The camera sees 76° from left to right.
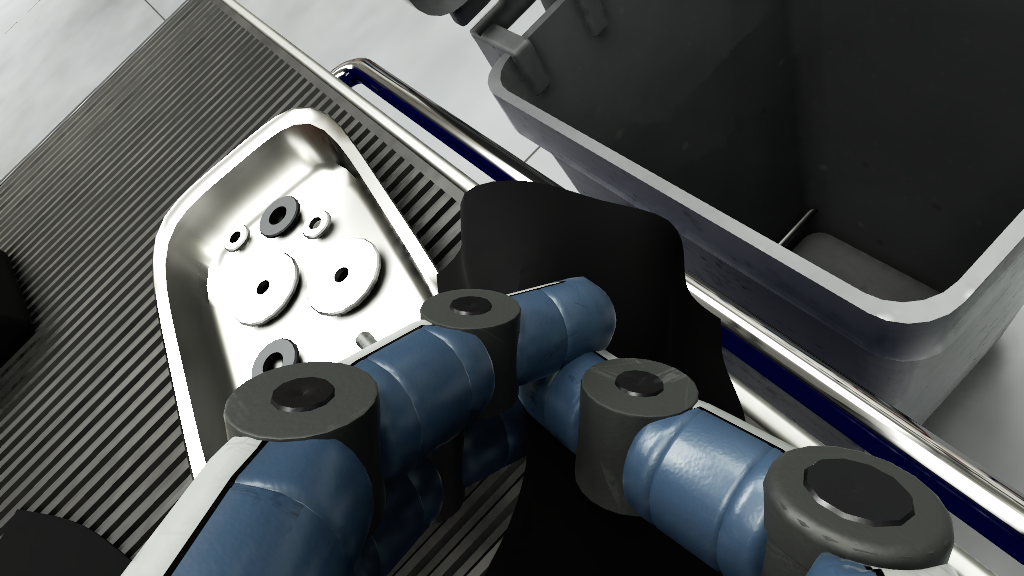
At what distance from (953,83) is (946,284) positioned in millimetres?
447

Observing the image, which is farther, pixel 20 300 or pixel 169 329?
pixel 20 300

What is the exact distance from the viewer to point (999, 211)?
0.900m

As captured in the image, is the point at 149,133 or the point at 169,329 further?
the point at 149,133

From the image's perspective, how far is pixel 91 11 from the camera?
3.924 metres

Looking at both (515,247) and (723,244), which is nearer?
(515,247)

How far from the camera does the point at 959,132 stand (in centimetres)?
85.0

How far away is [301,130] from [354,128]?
0.109 feet

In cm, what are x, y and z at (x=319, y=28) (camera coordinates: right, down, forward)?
(-77.2, -104.1, 261.2)

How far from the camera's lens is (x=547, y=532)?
118 millimetres

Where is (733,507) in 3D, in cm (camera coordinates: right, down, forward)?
(2.8, 2.8, 8.3)

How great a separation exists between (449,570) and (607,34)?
62.5 centimetres

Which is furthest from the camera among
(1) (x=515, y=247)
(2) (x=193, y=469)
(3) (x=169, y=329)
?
(3) (x=169, y=329)

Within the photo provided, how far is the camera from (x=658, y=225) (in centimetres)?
17.1

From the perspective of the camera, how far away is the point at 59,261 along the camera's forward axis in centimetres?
47.1

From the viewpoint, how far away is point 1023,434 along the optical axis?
3.351 feet

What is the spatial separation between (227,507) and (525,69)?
659 millimetres

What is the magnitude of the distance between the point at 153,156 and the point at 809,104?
92.7cm

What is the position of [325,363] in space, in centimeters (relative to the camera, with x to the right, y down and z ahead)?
(-2.4, 1.0, 8.5)

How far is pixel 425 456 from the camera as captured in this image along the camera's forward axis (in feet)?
0.290

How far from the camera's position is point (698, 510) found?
0.086 meters

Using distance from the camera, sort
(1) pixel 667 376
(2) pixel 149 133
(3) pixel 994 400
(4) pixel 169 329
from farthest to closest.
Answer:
(3) pixel 994 400 > (2) pixel 149 133 > (4) pixel 169 329 > (1) pixel 667 376

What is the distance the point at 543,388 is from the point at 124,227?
44.3cm
